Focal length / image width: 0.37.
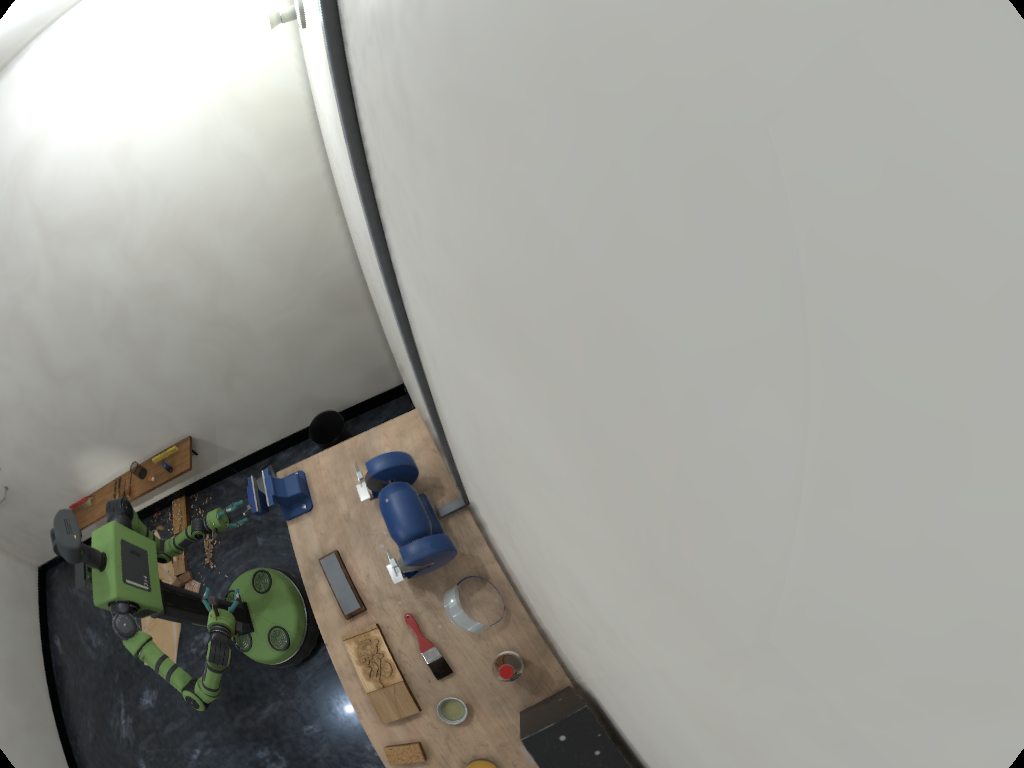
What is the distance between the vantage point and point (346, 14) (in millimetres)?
179

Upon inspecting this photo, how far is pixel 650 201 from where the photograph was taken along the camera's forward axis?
0.060 m

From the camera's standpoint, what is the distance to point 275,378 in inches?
72.34

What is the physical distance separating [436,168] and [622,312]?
12.5cm

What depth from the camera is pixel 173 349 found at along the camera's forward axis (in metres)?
1.336

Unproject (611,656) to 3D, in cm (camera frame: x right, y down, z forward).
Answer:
(8.4, 23.0, 25.5)

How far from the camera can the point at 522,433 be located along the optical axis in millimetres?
209

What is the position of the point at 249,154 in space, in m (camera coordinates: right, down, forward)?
(-1.003, -0.877, 1.014)

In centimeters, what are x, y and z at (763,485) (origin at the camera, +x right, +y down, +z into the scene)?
(4.9, 2.0, 6.1)

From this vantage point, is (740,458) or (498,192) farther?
(498,192)

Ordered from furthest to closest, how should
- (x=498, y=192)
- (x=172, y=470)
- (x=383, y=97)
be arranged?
1. (x=172, y=470)
2. (x=383, y=97)
3. (x=498, y=192)

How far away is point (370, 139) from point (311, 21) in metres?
0.511

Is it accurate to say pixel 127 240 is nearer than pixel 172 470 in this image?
Yes

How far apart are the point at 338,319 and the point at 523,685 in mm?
1805

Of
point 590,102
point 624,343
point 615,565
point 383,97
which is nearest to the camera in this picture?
point 590,102

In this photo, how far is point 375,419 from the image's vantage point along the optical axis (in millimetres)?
2390

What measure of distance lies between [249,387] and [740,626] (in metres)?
2.284

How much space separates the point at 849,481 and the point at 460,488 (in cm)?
104.7

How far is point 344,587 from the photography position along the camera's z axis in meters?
0.966

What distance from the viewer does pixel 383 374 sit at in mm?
2278

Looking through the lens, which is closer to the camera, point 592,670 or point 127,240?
point 592,670

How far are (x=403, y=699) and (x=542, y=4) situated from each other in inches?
48.73

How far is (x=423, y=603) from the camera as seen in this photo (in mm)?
972
